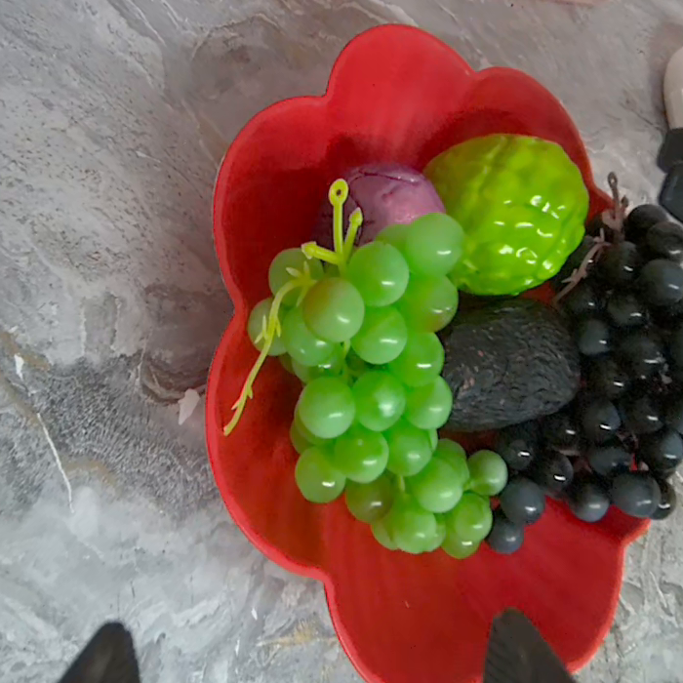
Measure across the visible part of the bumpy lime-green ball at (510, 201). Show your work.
Physical span ≈ 6.2 cm
Edge pixels: (494, 135), (531, 287)
Span in the image = √((531 - 494)² + (287 - 135)²) = 156 px
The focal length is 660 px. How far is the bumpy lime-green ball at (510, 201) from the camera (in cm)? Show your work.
Distance from the camera = focal length · physical span / span in the image = 660 · 6.2 / 156 = 26.2 cm
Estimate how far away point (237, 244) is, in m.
0.225
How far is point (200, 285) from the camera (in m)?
0.264
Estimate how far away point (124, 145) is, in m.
0.258
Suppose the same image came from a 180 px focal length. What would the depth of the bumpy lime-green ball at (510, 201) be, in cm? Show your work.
Distance from the camera = focal length · physical span / span in the image = 180 · 6.2 / 156 = 7.2 cm
